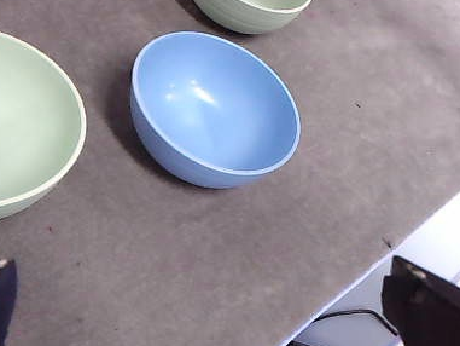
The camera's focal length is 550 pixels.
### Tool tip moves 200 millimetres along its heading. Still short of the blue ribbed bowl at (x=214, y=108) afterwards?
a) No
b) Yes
b

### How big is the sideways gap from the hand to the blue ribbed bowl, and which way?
right by 10 millimetres

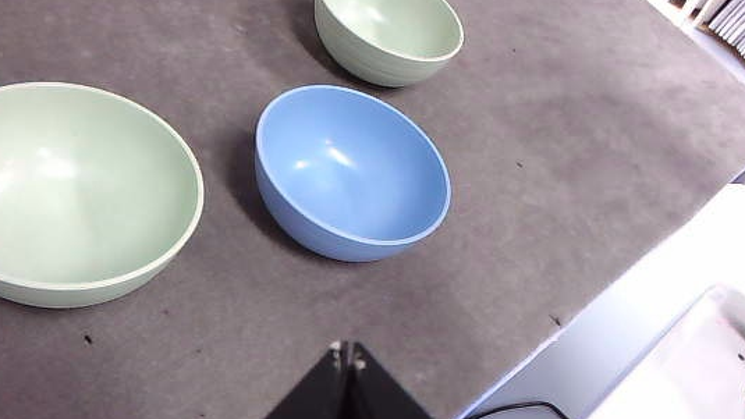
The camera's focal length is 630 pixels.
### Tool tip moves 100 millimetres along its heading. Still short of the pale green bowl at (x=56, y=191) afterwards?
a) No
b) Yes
b

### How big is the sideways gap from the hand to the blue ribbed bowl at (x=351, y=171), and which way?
right by 3 millimetres

